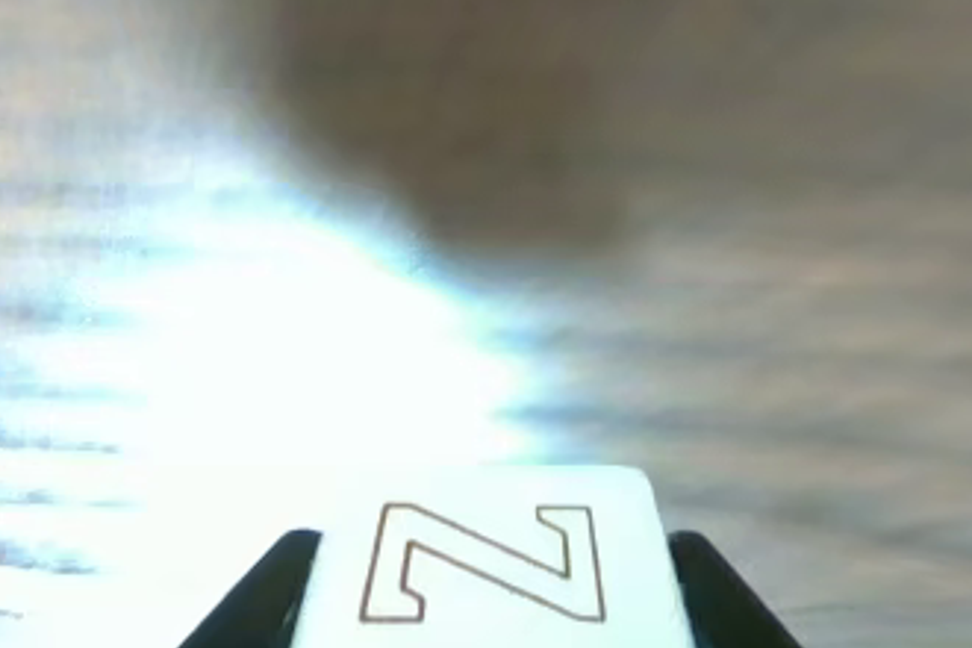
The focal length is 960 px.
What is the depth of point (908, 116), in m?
0.139
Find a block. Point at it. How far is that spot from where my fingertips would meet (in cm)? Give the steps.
Where the fingertips would meet: pixel (475, 581), depth ≈ 9.5 cm
Block: pixel (493, 637), depth ≈ 6.9 cm
Forward = object depth − fingertip depth = 6.9 − 9.5 = -2.6 cm
Right of the fingertips ≈ 0.2 cm
Down from the fingertips ≈ -0.5 cm
Straight-line distance = √(forward² + right² + down²) = √((-2.6)² + 0.2² + (-0.5)²) = 2.7 cm
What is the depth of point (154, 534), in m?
0.153
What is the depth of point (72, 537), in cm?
15.2
